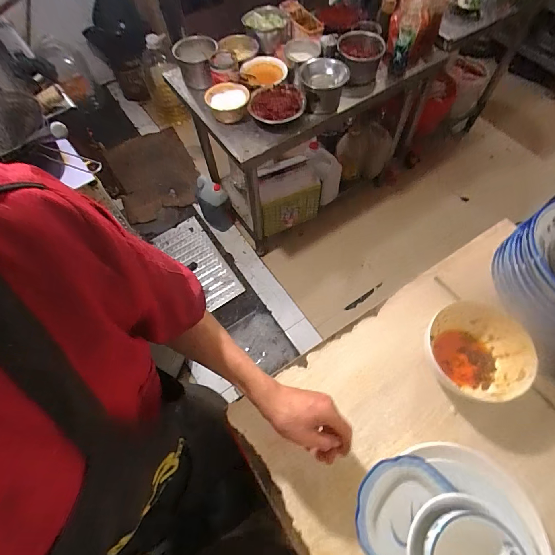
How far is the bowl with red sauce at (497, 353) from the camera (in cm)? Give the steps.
Edge pixels: (428, 350), (536, 351)
Physical span ≈ 17.6 cm
Span in the image = √((536 - 428)² + (351 - 350)²) = 108 px
Focal length ≈ 320 px
Depth = focal length × physical span / span in the image = 320 × 17.6 / 108 = 52.1 cm
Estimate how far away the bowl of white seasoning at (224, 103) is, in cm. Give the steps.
Edge pixels: (204, 98), (250, 98)
Physical span ≈ 16.1 cm
Span in the image = 250 - 204 = 46 px
Depth = focal length × physical span / span in the image = 320 × 16.1 / 46 = 112.0 cm
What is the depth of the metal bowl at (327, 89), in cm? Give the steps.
Edge pixels: (324, 57), (324, 115)
Physical span ≈ 20.8 cm
Span in the image = 115 - 57 = 58 px
Depth = focal length × physical span / span in the image = 320 × 20.8 / 58 = 114.8 cm
